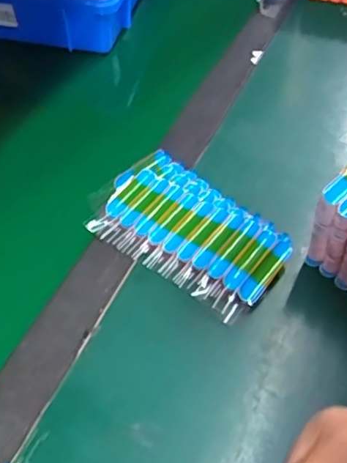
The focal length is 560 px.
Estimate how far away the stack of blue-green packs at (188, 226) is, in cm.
47.4
